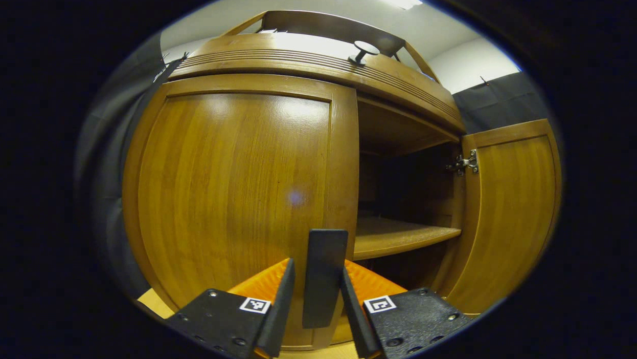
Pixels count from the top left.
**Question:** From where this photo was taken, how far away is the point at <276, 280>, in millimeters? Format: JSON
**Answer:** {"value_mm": 93}

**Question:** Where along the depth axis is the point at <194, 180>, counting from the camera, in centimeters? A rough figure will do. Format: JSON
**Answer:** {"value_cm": 12}

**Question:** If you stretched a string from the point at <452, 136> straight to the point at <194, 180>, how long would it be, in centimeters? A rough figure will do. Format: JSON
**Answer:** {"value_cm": 40}

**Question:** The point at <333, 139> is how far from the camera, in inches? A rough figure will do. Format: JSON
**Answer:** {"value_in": 6}

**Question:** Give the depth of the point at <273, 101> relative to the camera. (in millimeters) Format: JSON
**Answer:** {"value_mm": 146}

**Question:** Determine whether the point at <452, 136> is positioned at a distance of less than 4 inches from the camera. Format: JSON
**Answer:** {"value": false}

